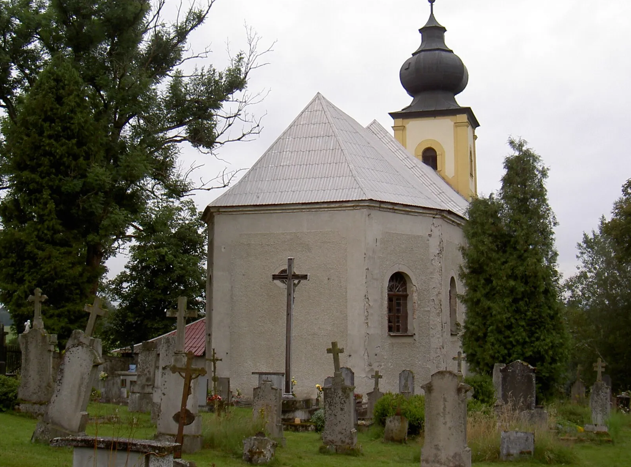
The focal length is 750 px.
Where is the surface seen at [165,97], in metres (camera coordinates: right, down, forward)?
(-4.58, -4.15, 22.78)

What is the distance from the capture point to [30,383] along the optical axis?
41.5 ft

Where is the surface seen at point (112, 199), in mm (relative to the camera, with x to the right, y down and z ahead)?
(-5664, -939, 20828)

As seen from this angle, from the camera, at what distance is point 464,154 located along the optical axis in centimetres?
3032

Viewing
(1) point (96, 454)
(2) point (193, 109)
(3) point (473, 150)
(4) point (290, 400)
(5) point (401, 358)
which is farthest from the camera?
(3) point (473, 150)

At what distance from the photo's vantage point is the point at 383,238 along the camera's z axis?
61.4ft

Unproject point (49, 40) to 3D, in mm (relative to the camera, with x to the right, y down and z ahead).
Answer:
(-7525, -5445, 20952)

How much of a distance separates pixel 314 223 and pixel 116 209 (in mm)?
5452

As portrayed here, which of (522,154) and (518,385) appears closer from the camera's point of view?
(518,385)

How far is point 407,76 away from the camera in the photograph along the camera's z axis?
3113cm

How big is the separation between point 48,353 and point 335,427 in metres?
5.02

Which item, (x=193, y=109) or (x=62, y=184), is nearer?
(x=62, y=184)

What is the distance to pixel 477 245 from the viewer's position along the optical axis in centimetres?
1939

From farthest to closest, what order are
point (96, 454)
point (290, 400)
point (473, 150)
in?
1. point (473, 150)
2. point (290, 400)
3. point (96, 454)

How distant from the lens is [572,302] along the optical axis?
4433 cm

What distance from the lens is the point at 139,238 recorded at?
22.1 metres

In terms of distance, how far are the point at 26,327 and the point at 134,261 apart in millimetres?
13746

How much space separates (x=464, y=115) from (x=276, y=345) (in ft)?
51.0

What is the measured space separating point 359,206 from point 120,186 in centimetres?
698

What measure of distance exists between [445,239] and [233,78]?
8454 mm

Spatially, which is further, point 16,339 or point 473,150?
point 473,150

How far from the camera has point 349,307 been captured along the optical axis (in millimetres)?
18129

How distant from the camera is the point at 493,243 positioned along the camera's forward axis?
19277 mm
